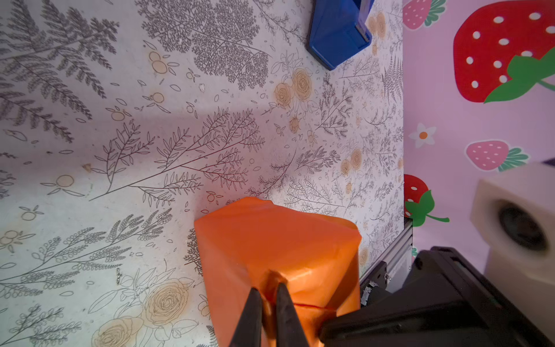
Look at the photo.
The paper at [277, 241] — depth (centimetres)? No need to be exact. Just the number. 13
